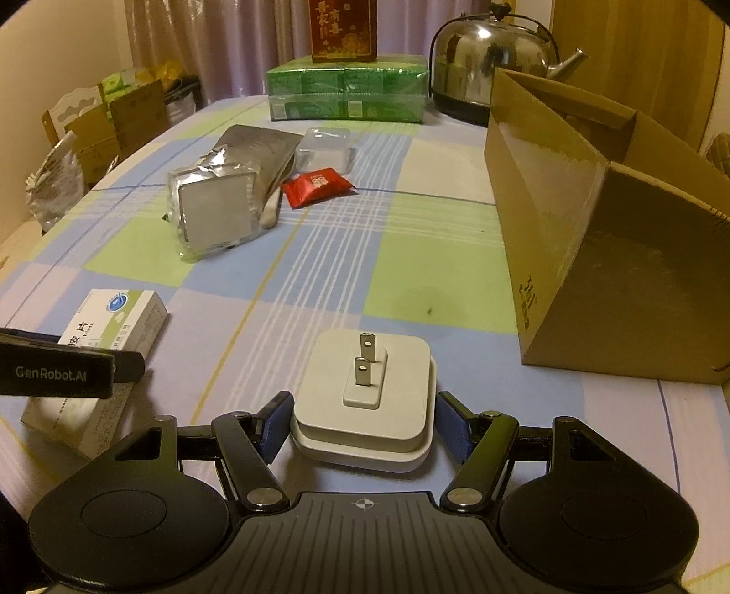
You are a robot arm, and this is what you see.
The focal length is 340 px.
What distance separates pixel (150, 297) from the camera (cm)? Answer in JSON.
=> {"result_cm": 19.8}
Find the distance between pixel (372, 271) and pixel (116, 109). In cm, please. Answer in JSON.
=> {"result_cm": 121.5}
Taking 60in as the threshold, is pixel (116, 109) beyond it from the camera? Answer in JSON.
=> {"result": false}
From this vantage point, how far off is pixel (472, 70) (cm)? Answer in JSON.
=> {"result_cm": 44.8}
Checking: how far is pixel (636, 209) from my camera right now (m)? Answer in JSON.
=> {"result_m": 0.103}
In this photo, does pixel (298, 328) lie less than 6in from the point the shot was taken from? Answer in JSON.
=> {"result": false}
